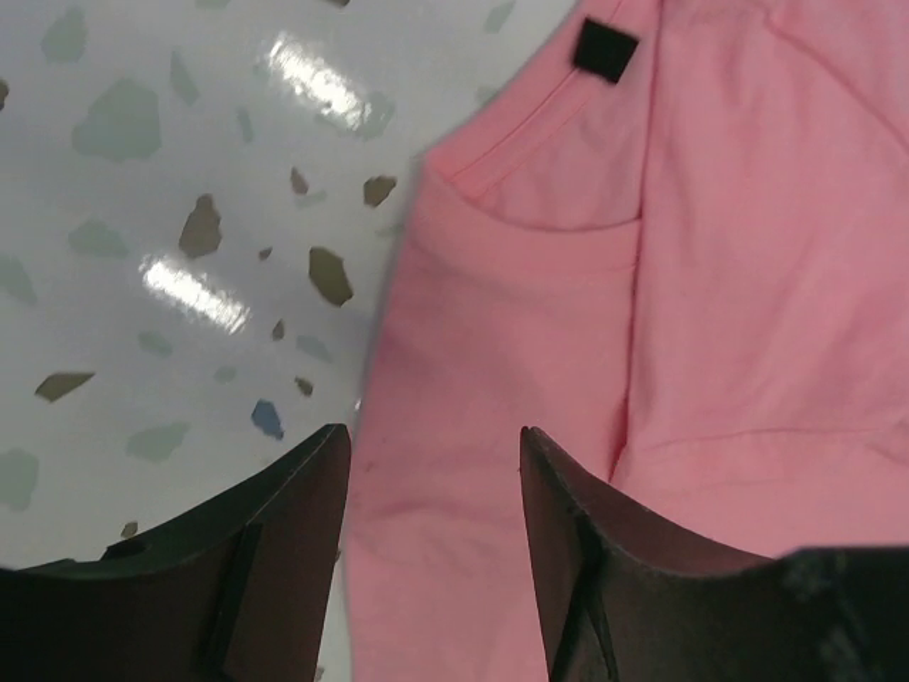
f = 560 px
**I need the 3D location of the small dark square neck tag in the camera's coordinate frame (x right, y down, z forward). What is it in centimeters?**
(4.7, -9.9, 18.4)

